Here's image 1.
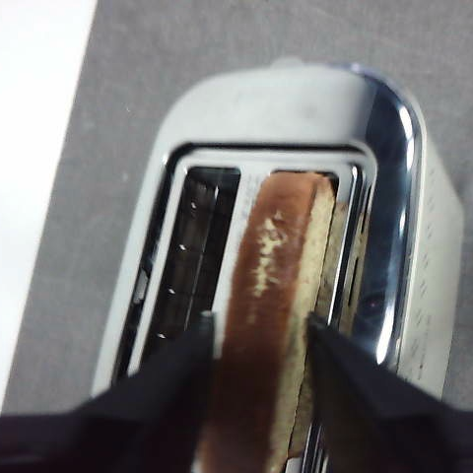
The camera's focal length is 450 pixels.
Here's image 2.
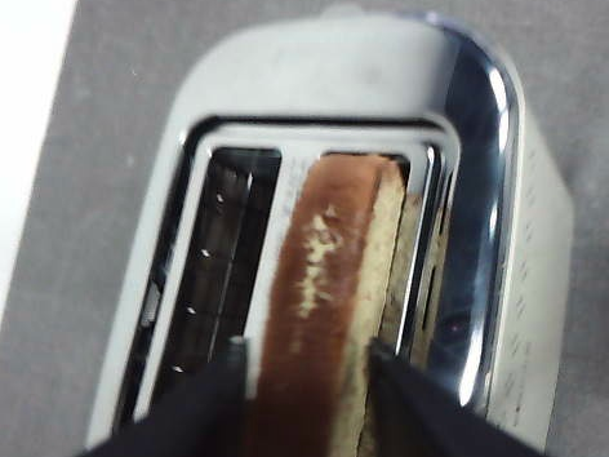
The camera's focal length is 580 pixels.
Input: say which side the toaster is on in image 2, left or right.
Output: Right.
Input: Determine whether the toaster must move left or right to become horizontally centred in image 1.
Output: Left.
